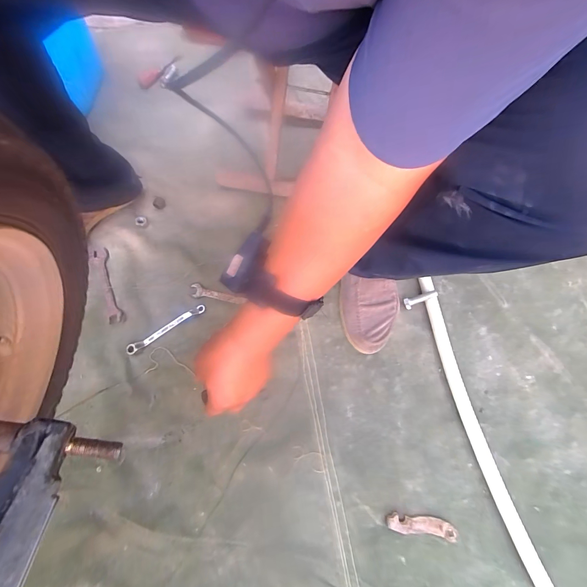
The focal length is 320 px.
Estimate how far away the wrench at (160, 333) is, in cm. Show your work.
Edge pixels: (126, 352), (205, 307)
Real span parallel to the image plane ≈ 15.5 cm
Span in pixels = √((205 - 126)² + (352 - 307)²) = 91 px
Depth = focal length · real span / span in pixels = 320 · 15.5 / 91 = 54.5 cm
